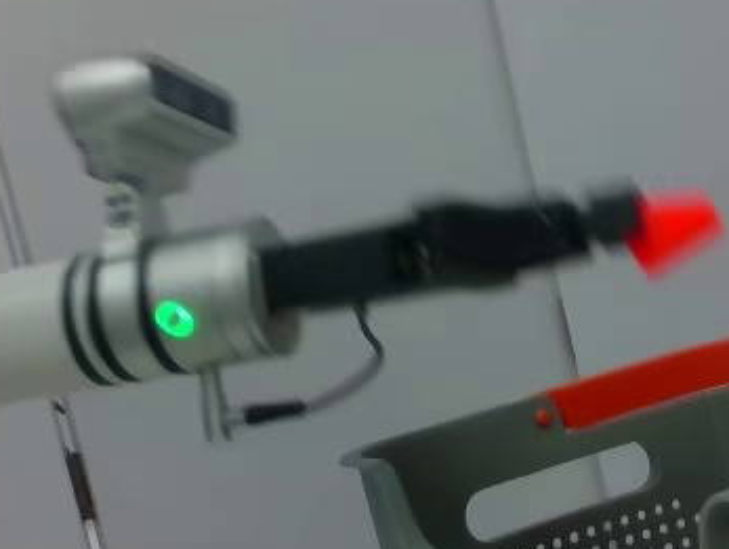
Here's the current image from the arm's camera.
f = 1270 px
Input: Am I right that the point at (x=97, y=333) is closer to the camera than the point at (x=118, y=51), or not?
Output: yes
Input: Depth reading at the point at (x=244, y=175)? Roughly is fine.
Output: 0.83 meters
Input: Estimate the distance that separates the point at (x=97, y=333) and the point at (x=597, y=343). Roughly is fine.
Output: 0.44 meters
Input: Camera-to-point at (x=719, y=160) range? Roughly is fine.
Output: 0.74 meters
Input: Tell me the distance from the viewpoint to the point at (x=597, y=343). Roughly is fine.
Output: 0.87 meters
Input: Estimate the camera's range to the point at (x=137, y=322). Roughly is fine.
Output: 0.52 meters
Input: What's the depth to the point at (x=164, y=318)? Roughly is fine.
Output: 0.51 meters
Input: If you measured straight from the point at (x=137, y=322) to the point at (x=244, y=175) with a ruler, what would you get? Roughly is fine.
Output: 0.33 meters
